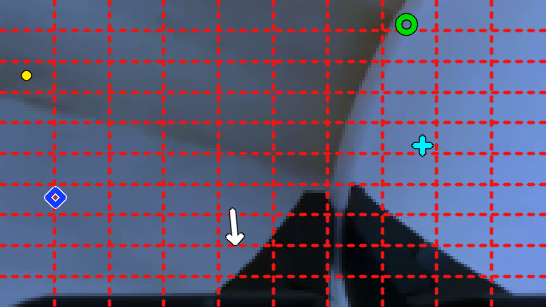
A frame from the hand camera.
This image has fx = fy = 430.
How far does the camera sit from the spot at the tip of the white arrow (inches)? 4.8 inches.
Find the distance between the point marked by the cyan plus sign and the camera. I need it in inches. 4.5 inches.
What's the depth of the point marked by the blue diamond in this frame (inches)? 4.3 inches.
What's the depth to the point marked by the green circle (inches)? 3.9 inches.
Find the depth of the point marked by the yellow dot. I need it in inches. 3.7 inches.
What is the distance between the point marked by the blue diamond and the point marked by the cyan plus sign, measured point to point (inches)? 3.7 inches.
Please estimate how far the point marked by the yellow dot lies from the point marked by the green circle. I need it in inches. 3.4 inches.
